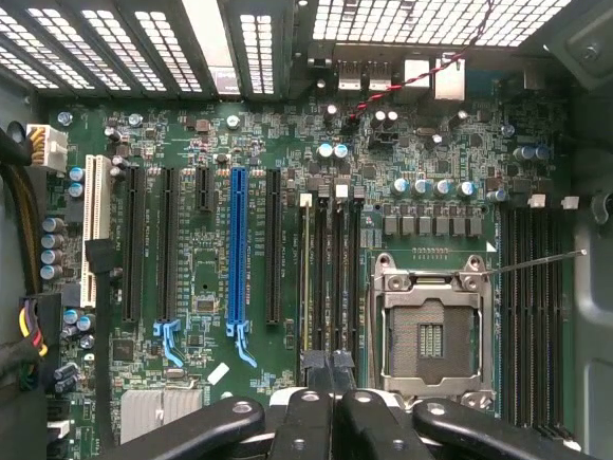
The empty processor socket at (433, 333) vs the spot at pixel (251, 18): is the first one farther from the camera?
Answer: yes
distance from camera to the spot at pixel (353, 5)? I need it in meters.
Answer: 0.188 m
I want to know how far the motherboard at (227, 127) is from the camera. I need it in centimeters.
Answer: 25.2 cm
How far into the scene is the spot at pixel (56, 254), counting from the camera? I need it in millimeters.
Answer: 238 mm
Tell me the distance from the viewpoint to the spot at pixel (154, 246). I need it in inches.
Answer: 9.7 in
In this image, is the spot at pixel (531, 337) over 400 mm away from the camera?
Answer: no
